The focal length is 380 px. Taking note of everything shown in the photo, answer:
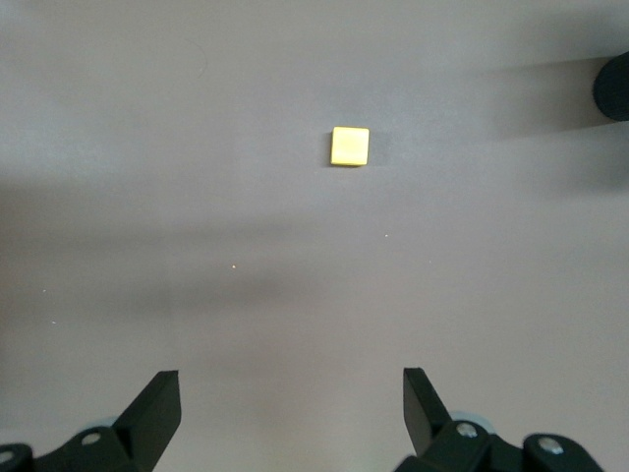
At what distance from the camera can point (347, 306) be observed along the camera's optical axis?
2.016 ft

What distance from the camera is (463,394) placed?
2.093 ft

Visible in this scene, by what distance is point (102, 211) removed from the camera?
0.593 meters

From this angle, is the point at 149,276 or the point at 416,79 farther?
the point at 149,276

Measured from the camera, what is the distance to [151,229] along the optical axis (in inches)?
23.51

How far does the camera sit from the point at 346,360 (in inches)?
24.79

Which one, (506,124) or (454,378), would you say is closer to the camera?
(506,124)

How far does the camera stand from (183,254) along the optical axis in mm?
603

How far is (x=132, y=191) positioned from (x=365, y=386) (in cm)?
49.2

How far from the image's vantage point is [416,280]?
1.990ft

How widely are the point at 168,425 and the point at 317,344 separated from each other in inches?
19.74

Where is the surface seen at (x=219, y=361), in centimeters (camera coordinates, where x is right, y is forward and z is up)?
(-16.2, 63.2, -20.6)

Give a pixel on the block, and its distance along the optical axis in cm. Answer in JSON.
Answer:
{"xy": [351, 147], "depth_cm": 52.7}

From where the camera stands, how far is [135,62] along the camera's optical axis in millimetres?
556

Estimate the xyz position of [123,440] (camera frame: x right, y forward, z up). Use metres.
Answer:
(-0.058, 0.112, -0.060)

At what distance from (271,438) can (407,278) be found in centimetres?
36.2

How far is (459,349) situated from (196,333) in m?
0.435

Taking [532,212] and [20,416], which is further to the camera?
[20,416]
